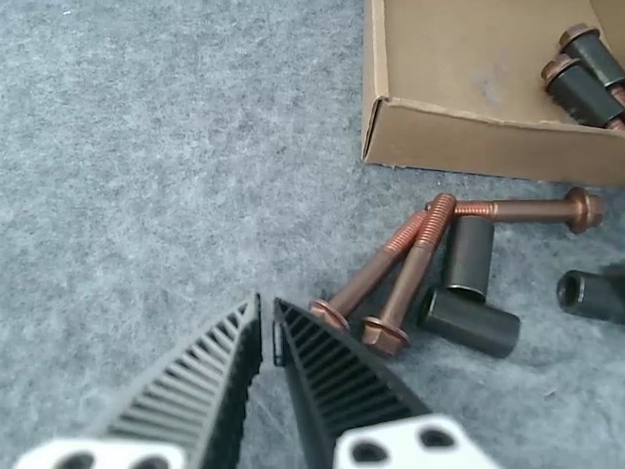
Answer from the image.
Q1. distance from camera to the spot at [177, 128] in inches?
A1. 8.5

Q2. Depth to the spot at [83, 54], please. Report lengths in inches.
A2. 9.7

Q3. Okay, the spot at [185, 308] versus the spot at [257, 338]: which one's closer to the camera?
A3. spot at [257, 338]

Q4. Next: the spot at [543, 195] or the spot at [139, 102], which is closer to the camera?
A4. spot at [543, 195]

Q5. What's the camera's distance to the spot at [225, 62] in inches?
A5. 9.4

